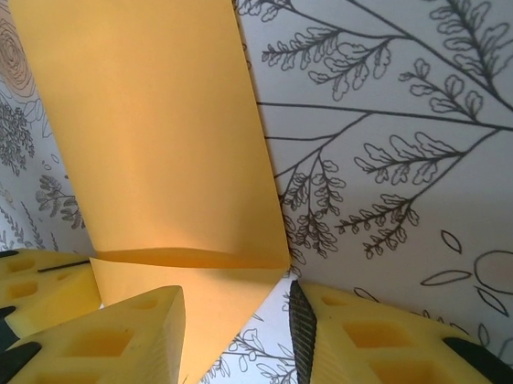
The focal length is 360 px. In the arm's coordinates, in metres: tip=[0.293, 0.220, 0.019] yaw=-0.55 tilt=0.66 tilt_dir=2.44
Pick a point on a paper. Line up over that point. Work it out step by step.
Paper: at (137, 63)
Spot straight below the gripper: (255, 285)
Offset right in the picture ≈ -0.038 m
Offset up in the picture ≈ 0.059 m
Picture right, in the arm's axes = (cos(yaw), sin(yaw)) = (cos(-0.55), sin(-0.55)) = (0.853, -0.523)
Picture up, in the arm's axes = (-sin(yaw), cos(yaw)) = (0.523, 0.853)
Move = offset right × picture right + offset up × picture up = -0.038 × (0.853, -0.523) + 0.059 × (0.523, 0.853) = (-0.002, 0.070) m
New position = tip + move = (0.293, 0.220) + (-0.002, 0.070) = (0.291, 0.290) m
Length of the move = √((-0.002)² + 0.070²) = 0.070 m
Lined up before moving (within 0.02 m)? 0.070 ≥ 0.02, so no
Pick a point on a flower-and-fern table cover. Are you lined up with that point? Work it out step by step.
Flower-and-fern table cover: at (385, 54)
Spot straight below the gripper: (255, 285)
Offset right in the picture ≈ 0.027 m
Offset up in the picture ≈ 0.061 m
Picture right, in the arm's axes = (cos(yaw), sin(yaw)) = (cos(-0.55), sin(-0.55)) = (0.853, -0.523)
Picture up, in the arm's axes = (-sin(yaw), cos(yaw)) = (0.523, 0.853)
Move = offset right × picture right + offset up × picture up = 0.027 × (0.853, -0.523) + 0.061 × (0.523, 0.853) = (0.055, 0.038) m
New position = tip + move = (0.293, 0.220) + (0.055, 0.038) = (0.348, 0.258) m
Length of the move = √(0.055² + 0.038²) = 0.067 m
Lined up (within 0.02 m)? 0.067 ≥ 0.02, so no
